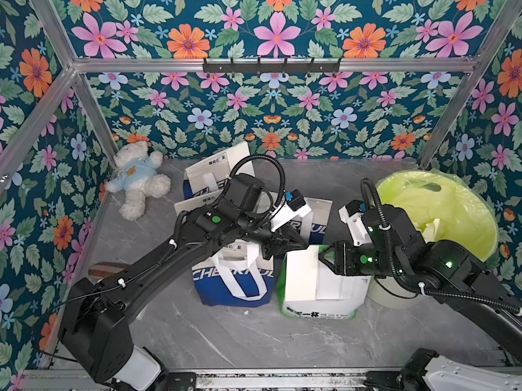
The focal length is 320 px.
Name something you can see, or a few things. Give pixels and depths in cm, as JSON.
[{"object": "white teddy bear blue shirt", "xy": [138, 176], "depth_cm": 107.8}]
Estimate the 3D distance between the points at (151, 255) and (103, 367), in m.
0.160
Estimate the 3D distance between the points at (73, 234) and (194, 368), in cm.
55.2
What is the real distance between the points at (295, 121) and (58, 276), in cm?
88.6
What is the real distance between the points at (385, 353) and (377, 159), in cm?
72.1
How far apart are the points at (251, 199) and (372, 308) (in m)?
0.521
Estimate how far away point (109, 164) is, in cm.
122.3
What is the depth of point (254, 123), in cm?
114.2
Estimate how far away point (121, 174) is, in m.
1.103
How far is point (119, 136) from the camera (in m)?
1.182
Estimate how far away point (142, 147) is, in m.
1.153
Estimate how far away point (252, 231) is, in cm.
64.4
